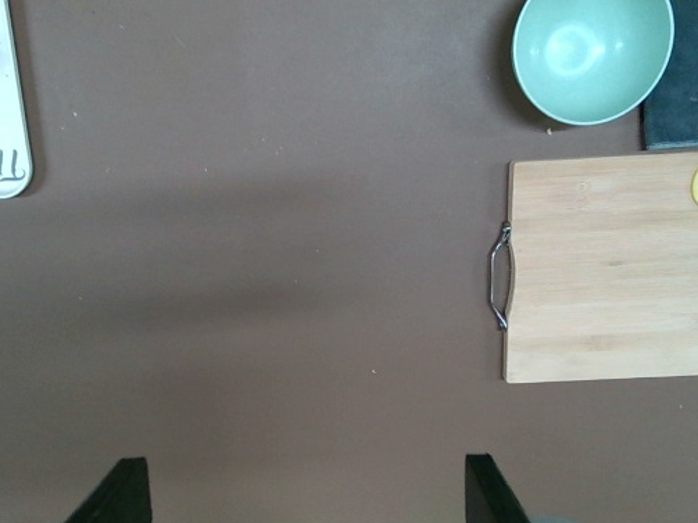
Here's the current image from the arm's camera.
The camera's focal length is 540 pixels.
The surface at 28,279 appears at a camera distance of 56.0 centimetres.
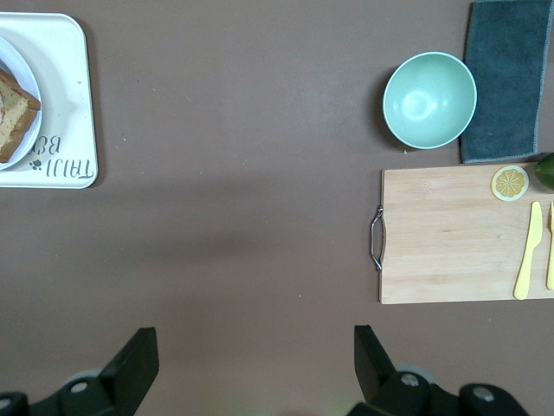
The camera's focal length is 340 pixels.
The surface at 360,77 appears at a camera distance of 52.2 centimetres.
